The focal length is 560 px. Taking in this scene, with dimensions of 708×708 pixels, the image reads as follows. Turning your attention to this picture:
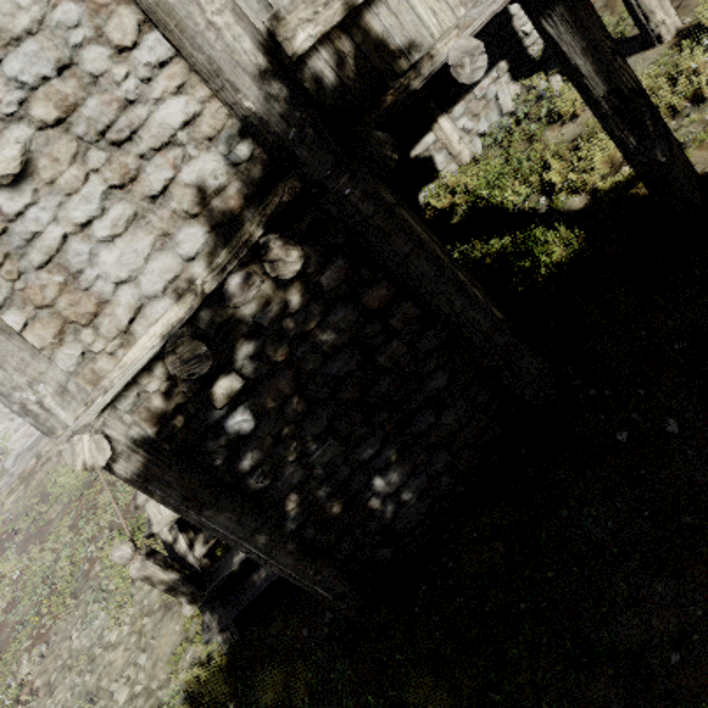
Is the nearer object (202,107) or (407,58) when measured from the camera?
(202,107)

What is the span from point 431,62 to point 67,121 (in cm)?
255

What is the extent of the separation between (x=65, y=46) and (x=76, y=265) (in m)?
1.40

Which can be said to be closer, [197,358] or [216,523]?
[197,358]

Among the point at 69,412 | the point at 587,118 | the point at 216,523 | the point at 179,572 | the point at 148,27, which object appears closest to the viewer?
the point at 148,27

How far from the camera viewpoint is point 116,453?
4.33 meters

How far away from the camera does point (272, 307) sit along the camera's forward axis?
4.30m

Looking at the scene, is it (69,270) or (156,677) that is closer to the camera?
(69,270)

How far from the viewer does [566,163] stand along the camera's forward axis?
7.11 metres

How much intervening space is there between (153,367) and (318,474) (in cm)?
171

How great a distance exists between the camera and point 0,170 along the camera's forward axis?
11.5 ft

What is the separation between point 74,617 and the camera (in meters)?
10.9

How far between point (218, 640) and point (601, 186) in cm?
742

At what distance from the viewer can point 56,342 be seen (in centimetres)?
408

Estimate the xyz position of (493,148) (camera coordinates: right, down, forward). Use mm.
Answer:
(2270, -3361, 8835)

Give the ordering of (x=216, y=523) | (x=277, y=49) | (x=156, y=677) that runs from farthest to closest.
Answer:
(x=156, y=677) > (x=216, y=523) > (x=277, y=49)

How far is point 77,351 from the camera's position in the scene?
4.13 meters

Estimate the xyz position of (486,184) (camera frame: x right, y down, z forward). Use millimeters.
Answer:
(1985, -2544, 8170)

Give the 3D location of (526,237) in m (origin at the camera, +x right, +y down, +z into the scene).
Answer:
(2.03, -1.38, 6.44)

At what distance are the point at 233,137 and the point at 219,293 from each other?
1.13 m

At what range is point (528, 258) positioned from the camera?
6.30 m

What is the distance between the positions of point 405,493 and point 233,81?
3.78 m

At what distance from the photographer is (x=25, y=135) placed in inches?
141
